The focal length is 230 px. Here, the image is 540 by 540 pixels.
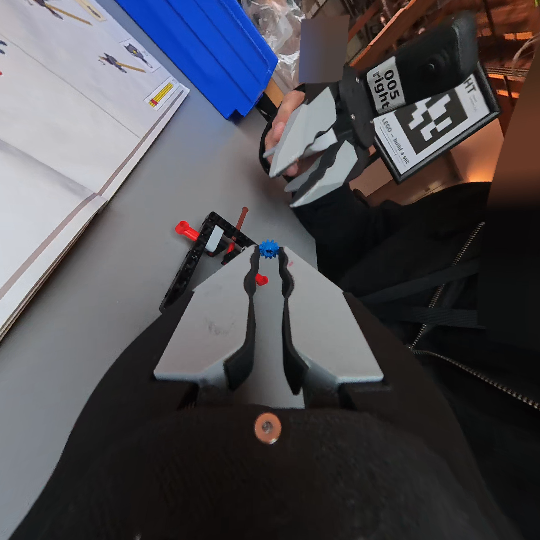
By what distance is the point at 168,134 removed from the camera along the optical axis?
0.239m

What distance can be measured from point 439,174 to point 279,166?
6.048 meters

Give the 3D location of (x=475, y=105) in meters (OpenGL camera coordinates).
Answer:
(0.589, 0.474, -0.651)

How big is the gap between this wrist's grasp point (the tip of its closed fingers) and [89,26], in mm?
289

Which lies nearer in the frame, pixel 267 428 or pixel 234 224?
pixel 267 428

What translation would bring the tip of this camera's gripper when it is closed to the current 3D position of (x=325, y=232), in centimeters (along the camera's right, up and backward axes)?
(9.8, 5.0, -24.3)

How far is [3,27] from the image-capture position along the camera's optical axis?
0.491 feet

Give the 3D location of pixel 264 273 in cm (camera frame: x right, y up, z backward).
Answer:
(-0.6, -0.3, -24.4)

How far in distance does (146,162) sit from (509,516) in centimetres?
38.2

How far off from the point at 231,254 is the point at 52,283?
11.0 cm

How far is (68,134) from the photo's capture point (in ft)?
0.486

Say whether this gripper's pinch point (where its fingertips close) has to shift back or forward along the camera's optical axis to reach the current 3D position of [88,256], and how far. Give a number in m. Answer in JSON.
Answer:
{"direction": "back", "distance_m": 0.026}

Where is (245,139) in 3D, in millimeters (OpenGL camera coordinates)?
(-43, 227, -393)

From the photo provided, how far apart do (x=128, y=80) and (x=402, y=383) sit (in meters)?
0.323

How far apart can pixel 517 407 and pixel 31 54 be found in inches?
17.60

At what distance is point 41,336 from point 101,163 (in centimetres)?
11.8

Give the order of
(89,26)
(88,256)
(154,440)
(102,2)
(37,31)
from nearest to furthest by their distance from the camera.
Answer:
1. (154,440)
2. (88,256)
3. (37,31)
4. (89,26)
5. (102,2)

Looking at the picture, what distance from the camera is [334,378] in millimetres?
63

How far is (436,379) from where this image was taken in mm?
223

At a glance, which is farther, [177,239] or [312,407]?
[177,239]

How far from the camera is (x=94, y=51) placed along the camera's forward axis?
0.206 m

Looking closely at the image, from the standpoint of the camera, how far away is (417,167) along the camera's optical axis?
2.426 ft

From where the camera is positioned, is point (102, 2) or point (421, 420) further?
point (102, 2)

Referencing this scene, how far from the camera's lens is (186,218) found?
197 millimetres

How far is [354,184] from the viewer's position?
446.0 centimetres

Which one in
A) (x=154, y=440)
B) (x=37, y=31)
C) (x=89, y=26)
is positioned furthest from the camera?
(x=89, y=26)

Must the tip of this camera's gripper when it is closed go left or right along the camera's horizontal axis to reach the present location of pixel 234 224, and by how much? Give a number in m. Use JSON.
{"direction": "left", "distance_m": 0.038}
